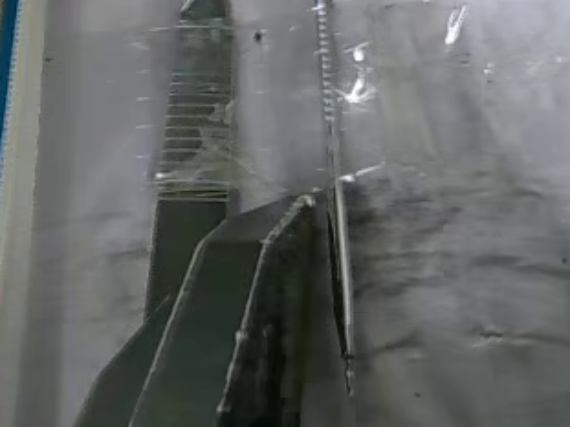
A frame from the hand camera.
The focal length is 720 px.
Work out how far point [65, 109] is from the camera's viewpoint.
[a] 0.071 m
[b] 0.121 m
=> [b]
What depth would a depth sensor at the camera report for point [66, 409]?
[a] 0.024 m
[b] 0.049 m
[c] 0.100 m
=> [c]
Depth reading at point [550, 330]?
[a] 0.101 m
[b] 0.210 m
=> [a]
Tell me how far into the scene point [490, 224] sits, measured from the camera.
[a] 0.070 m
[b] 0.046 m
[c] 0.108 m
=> [c]
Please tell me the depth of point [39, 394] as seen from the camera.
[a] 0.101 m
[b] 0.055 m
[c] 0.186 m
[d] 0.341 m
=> [a]
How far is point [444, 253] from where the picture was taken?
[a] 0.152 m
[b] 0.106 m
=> [b]
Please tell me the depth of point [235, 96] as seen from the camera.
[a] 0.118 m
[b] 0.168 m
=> [a]
